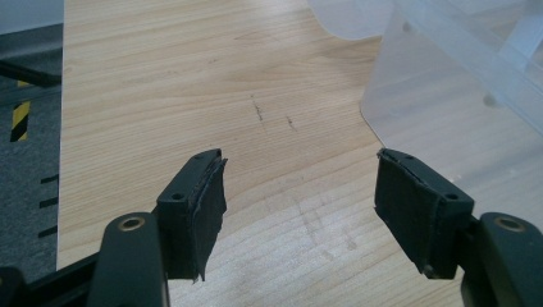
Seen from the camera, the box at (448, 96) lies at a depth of 14.5 centimetres.
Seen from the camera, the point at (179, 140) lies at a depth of 20.9 centimetres.
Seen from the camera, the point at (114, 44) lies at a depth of 27.0 centimetres.
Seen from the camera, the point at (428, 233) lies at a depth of 7.4 centimetres.
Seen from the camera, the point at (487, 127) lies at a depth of 13.1 centimetres.
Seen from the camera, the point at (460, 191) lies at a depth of 7.1 centimetres.
